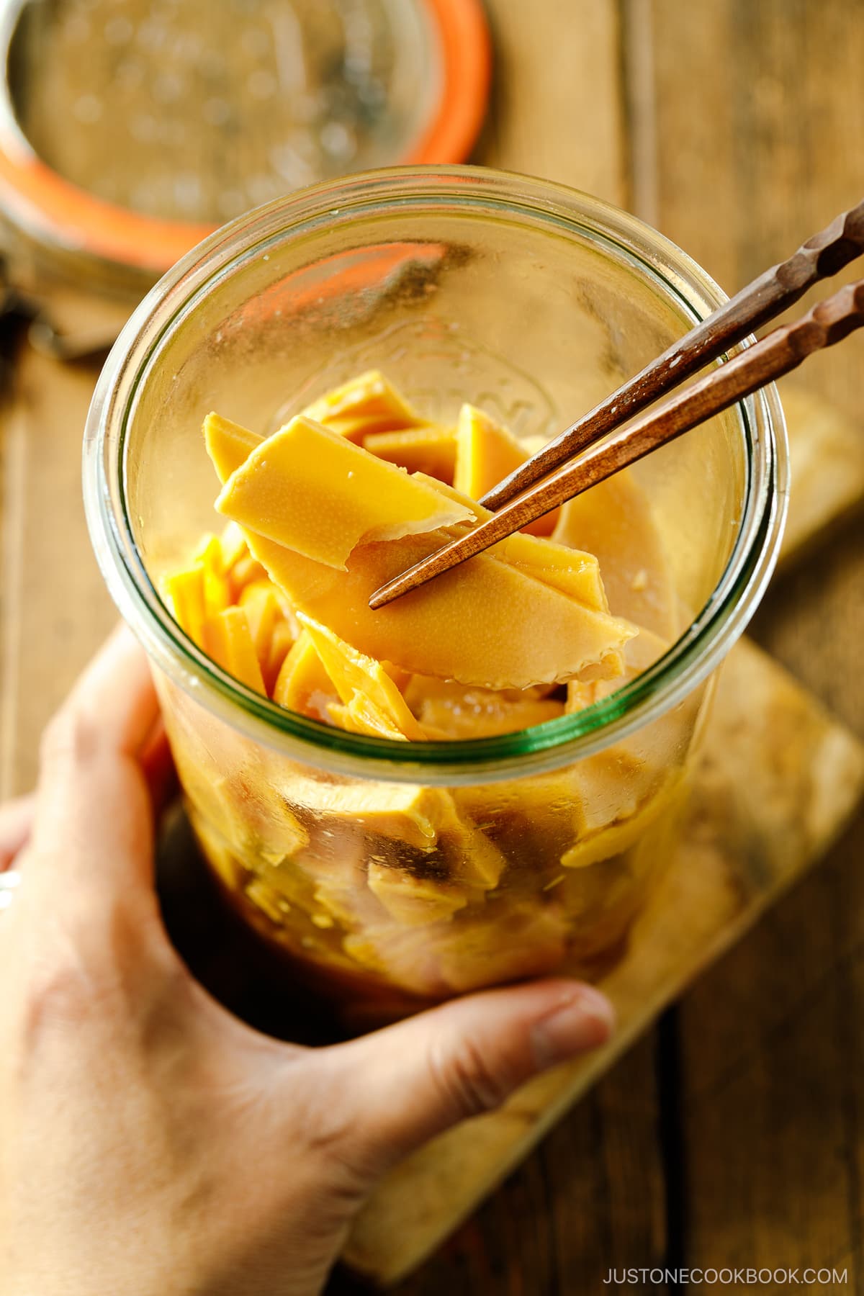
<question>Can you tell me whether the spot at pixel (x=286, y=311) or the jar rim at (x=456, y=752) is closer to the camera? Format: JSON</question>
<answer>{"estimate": "jar rim at (x=456, y=752)"}</answer>
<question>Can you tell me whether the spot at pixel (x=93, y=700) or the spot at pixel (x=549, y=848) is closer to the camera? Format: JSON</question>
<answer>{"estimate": "spot at pixel (x=549, y=848)"}</answer>
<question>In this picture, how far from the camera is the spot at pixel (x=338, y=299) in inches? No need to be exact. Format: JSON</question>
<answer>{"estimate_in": 13}</answer>
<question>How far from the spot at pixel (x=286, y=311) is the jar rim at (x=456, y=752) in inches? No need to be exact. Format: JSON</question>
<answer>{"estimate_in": 4}</answer>
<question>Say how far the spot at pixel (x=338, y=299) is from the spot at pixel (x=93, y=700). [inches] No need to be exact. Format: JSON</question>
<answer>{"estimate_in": 4}</answer>
